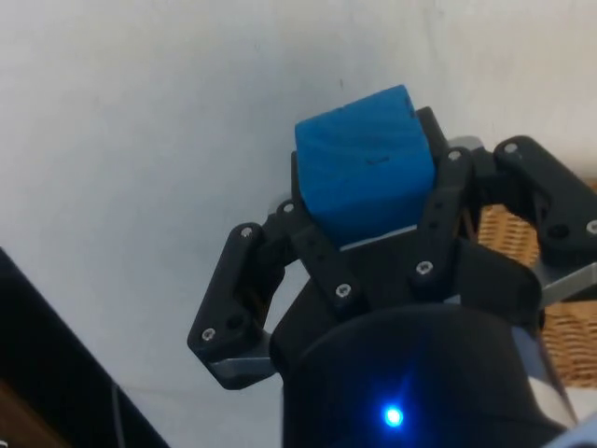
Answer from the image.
How far is the point at <81, 237> from me, looking through this camera in centimeters? Tell me briefly. Close to 48 cm.
farther from camera: the basket @ <513, 235> than the point at <578, 131>? Write 1 for yes and 0 for no. 1
Order the point at <562, 368> and the point at <75, 315> by distance to the camera: which is closest? Tell me briefly. I'd say the point at <562, 368>.
which is deeper the point at <201, 283> or the point at <417, 40>
Tell me briefly. I'd go with the point at <201, 283>.
Checking: how far is the point at <417, 40> from the basket @ <513, 235> in centimeters? Tell me briefly. Somewhere around 17 cm.
Depth to the point at <227, 197>, please. [centimeters] Tell me briefly. Its depth is about 43 cm.
Let me check the distance from the point at <81, 237> to the point at <201, 283>. [centimeters] Tell me briefly. Just about 11 cm.
What distance is there between the point at <75, 315> and the point at <562, 368> in centimeters? Tell me briefly. The distance is about 45 cm.
